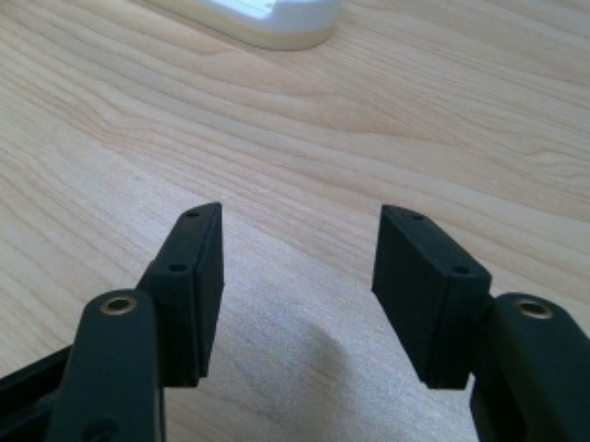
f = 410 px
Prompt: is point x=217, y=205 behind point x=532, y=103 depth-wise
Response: No

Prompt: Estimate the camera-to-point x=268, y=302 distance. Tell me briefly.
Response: The camera sees point x=268, y=302 at a depth of 126mm.

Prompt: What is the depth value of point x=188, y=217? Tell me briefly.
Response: The z-distance from the camera to point x=188, y=217 is 93mm.

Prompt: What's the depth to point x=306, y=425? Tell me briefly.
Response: Point x=306, y=425 has a depth from the camera of 107mm.

